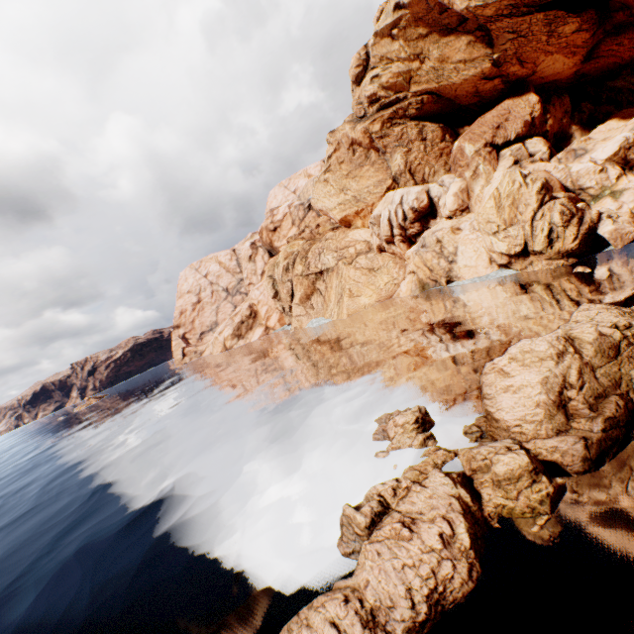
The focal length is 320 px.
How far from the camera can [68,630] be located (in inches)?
383

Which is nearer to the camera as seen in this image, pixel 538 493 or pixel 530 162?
pixel 538 493

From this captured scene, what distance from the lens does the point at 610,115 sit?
34.4 meters

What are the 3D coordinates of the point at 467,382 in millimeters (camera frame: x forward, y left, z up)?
(13789, -6528, -2866)

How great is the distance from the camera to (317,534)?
364 inches

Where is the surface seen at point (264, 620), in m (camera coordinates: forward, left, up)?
(7.41, 1.22, -7.10)

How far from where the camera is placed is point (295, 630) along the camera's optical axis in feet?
21.3

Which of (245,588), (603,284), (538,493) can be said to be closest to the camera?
(538,493)

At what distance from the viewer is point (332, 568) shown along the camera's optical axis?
7984 millimetres

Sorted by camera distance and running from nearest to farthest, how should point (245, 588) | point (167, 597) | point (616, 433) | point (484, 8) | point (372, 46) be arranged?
point (616, 433) < point (245, 588) < point (167, 597) < point (484, 8) < point (372, 46)

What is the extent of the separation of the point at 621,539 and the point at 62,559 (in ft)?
65.2

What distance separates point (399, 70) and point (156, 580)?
165 feet

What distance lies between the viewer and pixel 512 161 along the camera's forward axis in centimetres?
3130

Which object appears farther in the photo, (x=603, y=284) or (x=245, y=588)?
(x=603, y=284)

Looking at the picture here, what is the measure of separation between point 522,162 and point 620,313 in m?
26.6

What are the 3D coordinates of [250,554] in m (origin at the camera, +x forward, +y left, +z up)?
(9.60, 2.03, -7.19)

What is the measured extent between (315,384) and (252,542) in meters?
12.5

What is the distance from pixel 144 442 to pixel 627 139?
4772cm

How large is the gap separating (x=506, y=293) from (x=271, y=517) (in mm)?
22152

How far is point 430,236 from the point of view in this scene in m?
36.7

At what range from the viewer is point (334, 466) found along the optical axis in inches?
477

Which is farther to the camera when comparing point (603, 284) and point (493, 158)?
point (493, 158)

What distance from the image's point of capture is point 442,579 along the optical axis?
6266 millimetres
